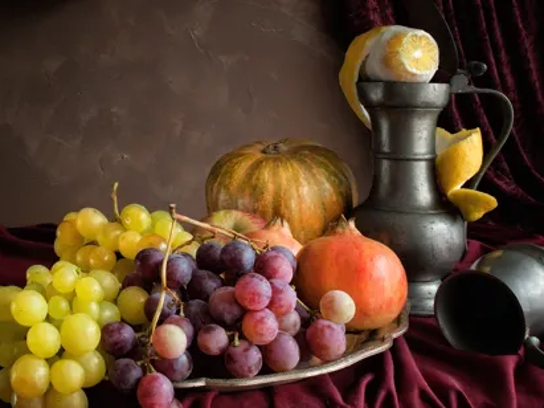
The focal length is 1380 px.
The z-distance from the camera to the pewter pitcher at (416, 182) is 1167 millimetres.
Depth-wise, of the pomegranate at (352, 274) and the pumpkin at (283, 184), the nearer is the pomegranate.
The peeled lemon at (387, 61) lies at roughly 1157 millimetres from the camera.
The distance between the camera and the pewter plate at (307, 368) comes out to 970 millimetres.
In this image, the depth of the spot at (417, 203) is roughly 1166 millimetres.
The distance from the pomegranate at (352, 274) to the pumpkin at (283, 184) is 268 millimetres.
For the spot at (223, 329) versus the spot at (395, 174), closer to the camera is the spot at (223, 329).
